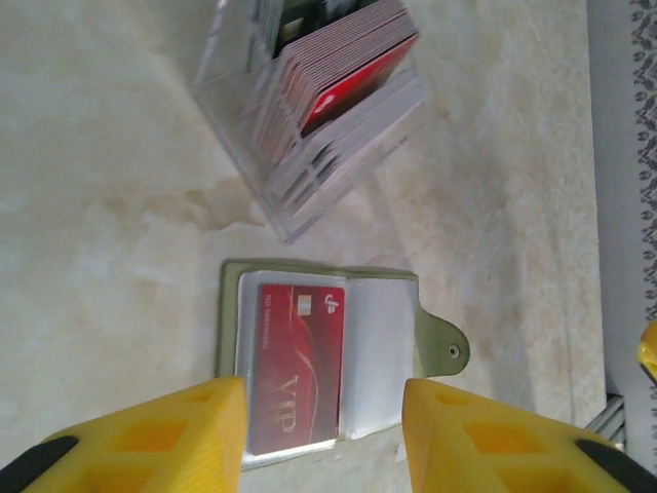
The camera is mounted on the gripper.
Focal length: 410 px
* **Euclidean distance to the card holder at (436, 347) from fingertips:** 22.2 cm.
* **Euclidean distance to the box at (318, 113) from fingertips:** 12.2 cm.
